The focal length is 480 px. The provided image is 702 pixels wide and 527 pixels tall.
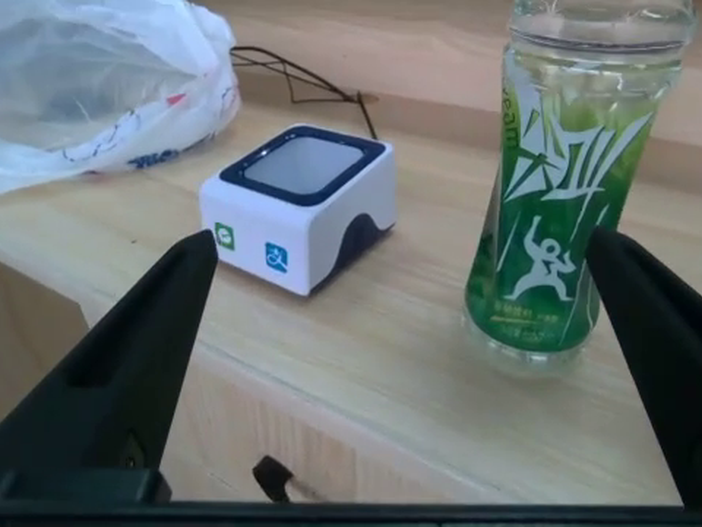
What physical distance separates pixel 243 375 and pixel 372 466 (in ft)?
0.291

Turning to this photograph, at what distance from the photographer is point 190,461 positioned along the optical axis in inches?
16.06

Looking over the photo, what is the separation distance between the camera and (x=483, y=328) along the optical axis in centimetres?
25.5

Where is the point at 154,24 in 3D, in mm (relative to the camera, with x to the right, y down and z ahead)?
(-243, -296, 602)

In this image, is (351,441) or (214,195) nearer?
(351,441)

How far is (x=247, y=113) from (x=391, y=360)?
479mm

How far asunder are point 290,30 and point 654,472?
74.5 centimetres

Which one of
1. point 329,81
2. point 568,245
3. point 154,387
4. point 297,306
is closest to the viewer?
point 154,387

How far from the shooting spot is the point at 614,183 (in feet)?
0.630

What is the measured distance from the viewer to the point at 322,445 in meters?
0.262

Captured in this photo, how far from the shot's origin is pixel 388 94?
0.707 m

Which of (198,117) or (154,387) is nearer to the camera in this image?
(154,387)

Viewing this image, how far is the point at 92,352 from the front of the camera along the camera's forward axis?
8.2 centimetres

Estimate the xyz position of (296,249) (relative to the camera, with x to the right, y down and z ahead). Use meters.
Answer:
(-0.033, -0.009, 0.294)

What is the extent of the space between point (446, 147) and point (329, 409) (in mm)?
366

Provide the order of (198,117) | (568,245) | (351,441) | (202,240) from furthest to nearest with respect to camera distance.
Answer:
(198,117) > (351,441) > (568,245) > (202,240)

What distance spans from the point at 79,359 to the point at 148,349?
0.010 m

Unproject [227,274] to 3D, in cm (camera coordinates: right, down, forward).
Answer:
(-8.8, 0.8, 34.8)

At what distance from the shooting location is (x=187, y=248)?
112 millimetres

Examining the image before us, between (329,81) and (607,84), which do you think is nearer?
(607,84)

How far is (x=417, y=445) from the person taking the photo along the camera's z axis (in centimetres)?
23.4

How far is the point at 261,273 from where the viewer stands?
0.321m

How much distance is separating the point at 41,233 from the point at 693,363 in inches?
17.84
